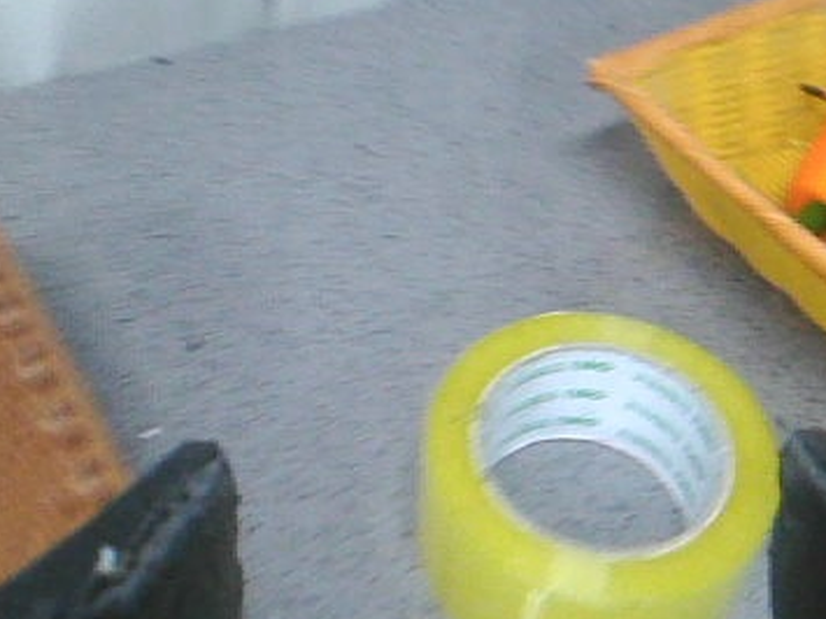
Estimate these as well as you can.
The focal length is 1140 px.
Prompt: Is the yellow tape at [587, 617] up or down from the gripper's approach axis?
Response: down

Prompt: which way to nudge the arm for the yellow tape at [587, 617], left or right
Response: right

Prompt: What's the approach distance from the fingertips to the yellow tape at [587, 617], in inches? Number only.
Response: 6.6

